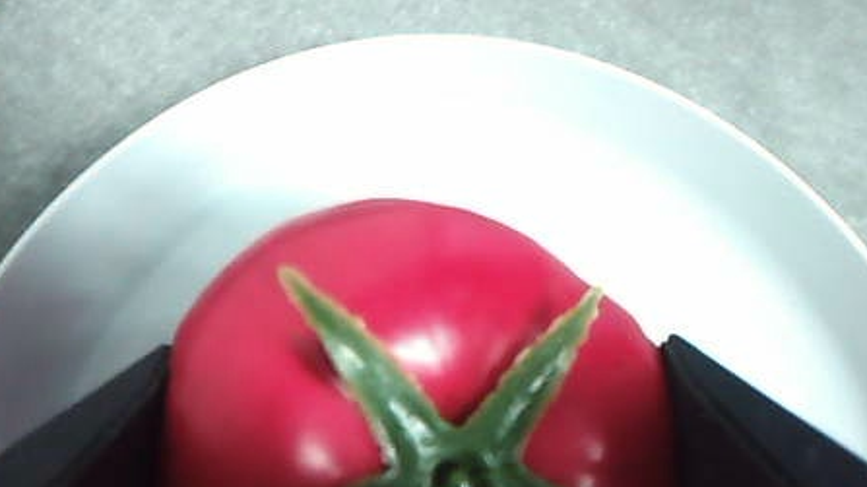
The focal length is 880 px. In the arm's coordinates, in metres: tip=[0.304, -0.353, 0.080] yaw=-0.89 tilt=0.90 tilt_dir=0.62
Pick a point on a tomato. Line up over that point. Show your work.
Tomato: pixel (410, 348)
Going straight down, the gripper lands at: (431, 365)
Gap right in the picture ≈ -0.004 m
Gap up in the picture ≈ 0.000 m
Picture right, in the arm's axes = (cos(yaw), sin(yaw)) = (cos(-0.89), sin(-0.89)) = (0.629, -0.777)
Picture up, in the arm's axes = (-sin(yaw), cos(yaw)) = (0.777, 0.629)
Move = gap right × picture right + gap up × picture up = -0.004 × (0.629, -0.777) + 0.000 × (0.777, 0.629) = (-0.003, 0.003) m
Target = tip + move = (0.304, -0.353) + (-0.003, 0.003) = (0.301, -0.350) m
Length of the move = √((-0.003)² + 0.003²) = 0.004 m
Lined up already (within 0.02 m)? 0.004 < 0.02, so yes
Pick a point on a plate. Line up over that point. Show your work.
Plate: pixel (563, 132)
Going straight down, the gripper lands at: (431, 365)
Gap right in the picture ≈ 0.033 m
Gap up in the picture ≈ 0.068 m
Picture right, in the arm's axes = (cos(yaw), sin(yaw)) = (cos(-0.89), sin(-0.89)) = (0.629, -0.777)
Picture up, in the arm's axes = (-sin(yaw), cos(yaw)) = (0.777, 0.629)
Move = gap right × picture right + gap up × picture up = 0.033 × (0.629, -0.777) + 0.068 × (0.777, 0.629) = (0.074, 0.017) m
Target = tip + move = (0.304, -0.353) + (0.074, 0.017) = (0.378, -0.336) m
Length of the move = √(0.074² + 0.017²) = 0.076 m
Lined up already (within 0.02 m)? 0.076 ≥ 0.02, so no
